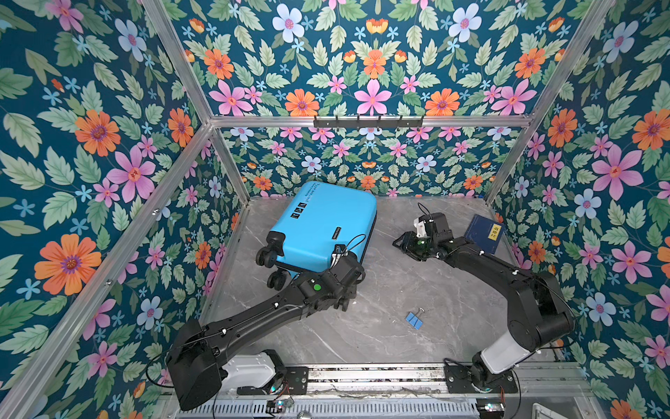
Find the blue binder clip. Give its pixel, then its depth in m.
(415, 320), 0.847 m
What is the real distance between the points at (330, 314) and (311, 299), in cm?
39.1
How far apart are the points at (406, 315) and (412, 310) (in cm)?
3.3
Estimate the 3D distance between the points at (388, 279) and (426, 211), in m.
0.400
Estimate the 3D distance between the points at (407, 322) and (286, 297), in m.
0.507
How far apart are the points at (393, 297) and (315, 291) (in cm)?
45.7
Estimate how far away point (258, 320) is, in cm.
46.2
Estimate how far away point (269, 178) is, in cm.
117.2
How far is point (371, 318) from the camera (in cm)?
87.3
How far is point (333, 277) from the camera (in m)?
0.591
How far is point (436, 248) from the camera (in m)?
0.698
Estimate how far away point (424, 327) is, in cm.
85.3
